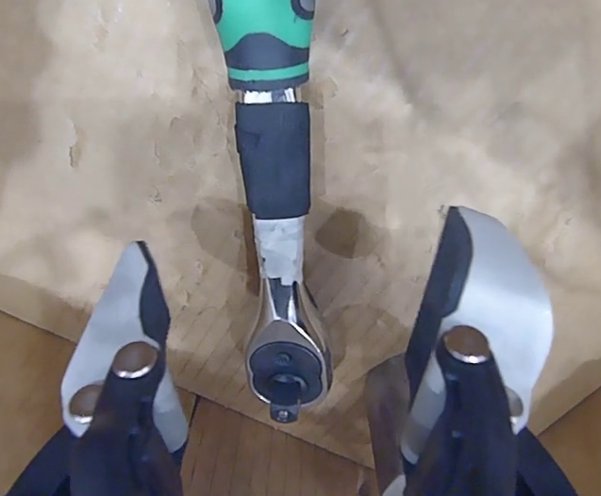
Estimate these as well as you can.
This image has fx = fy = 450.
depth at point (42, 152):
15.3 cm
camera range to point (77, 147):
15.2 cm
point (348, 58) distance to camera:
13.4 cm
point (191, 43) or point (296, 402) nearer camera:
point (191, 43)
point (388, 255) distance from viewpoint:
16.9 cm
